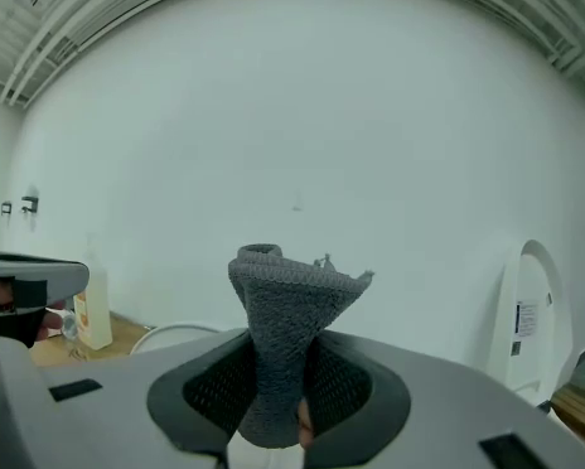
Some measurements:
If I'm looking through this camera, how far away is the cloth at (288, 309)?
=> 0.083 m.
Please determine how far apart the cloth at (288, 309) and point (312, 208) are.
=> 0.406 m.
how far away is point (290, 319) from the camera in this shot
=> 0.084 m.
